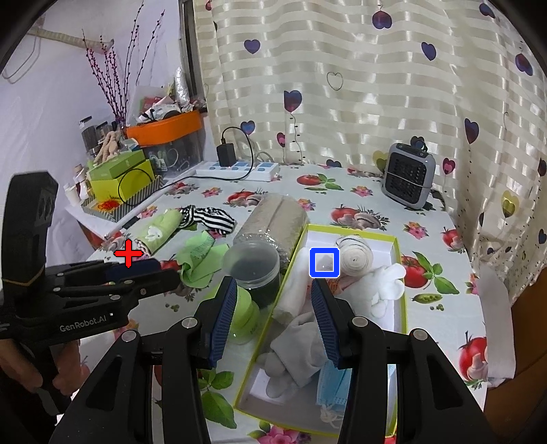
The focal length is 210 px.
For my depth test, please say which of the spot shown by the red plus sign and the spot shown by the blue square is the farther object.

the spot shown by the red plus sign

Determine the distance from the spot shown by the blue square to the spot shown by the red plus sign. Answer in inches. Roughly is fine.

approx. 15 inches

